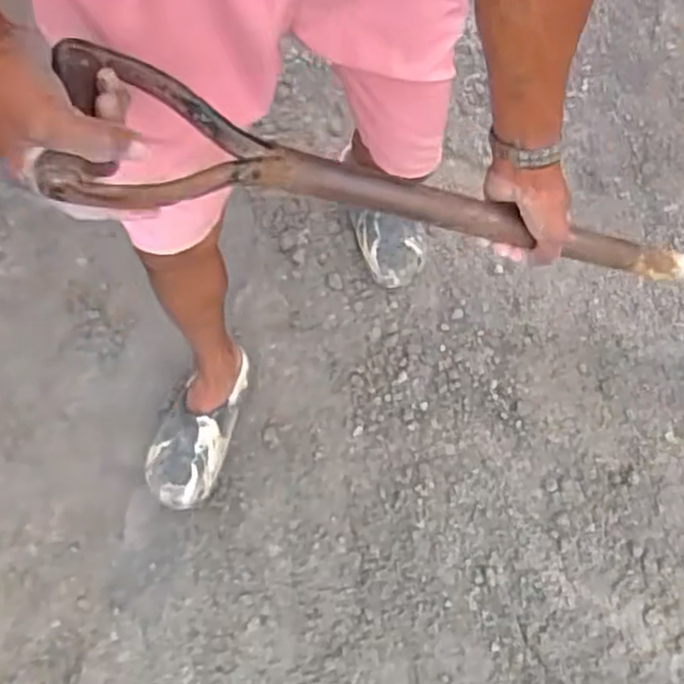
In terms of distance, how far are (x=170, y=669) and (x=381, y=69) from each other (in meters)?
0.974

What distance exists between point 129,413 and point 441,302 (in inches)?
22.41

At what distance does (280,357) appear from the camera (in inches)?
50.54

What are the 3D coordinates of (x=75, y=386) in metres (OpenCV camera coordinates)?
(-0.456, 0.072, 1.321)

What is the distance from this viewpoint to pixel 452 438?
4.032 feet

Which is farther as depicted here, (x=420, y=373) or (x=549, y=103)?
(x=420, y=373)

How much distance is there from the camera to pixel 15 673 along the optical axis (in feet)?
4.034

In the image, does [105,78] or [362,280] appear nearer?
[105,78]

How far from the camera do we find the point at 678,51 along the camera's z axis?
52.55 inches

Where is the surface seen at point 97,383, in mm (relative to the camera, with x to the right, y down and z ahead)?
(-417, 67, 1313)

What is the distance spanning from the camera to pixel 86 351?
132.5cm

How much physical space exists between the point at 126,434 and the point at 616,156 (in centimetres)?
101.4

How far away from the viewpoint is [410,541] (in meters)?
1.194

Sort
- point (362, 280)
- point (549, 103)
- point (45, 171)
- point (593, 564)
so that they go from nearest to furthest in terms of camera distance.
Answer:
1. point (45, 171)
2. point (549, 103)
3. point (593, 564)
4. point (362, 280)

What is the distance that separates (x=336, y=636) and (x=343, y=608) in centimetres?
4.1

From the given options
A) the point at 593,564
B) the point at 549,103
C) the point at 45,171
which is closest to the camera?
the point at 45,171

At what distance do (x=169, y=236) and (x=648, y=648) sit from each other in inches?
38.80

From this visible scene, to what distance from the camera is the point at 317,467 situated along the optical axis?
1.236 m

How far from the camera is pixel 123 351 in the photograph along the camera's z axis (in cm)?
131.4

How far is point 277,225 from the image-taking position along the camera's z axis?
4.367 ft

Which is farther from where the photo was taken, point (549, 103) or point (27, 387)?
point (27, 387)

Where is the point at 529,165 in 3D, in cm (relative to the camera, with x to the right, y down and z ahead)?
(16.1, -15.2, 60.2)

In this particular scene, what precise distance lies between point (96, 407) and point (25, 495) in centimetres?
17.6
